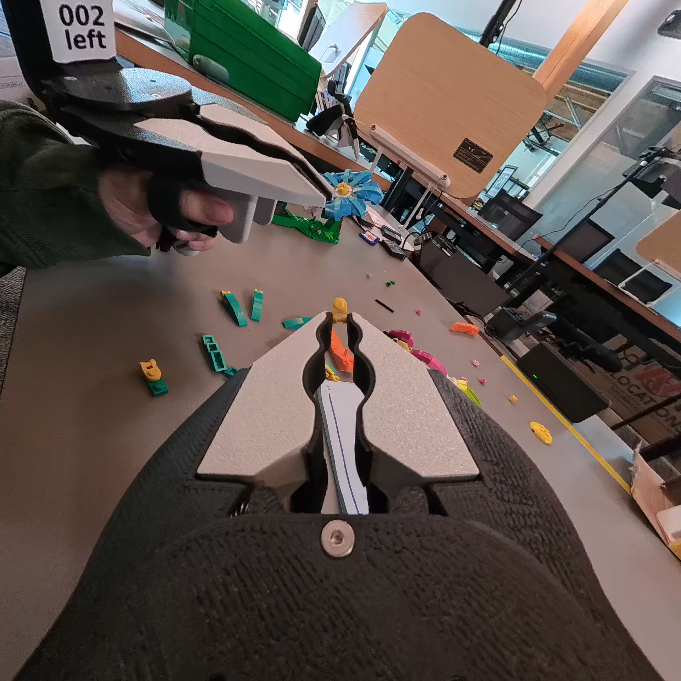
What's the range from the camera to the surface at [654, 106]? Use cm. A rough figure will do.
287 cm
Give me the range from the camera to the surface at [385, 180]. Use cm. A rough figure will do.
87 cm
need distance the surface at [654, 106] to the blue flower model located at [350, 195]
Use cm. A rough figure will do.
448 cm
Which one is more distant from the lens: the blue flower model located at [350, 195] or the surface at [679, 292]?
The surface at [679, 292]
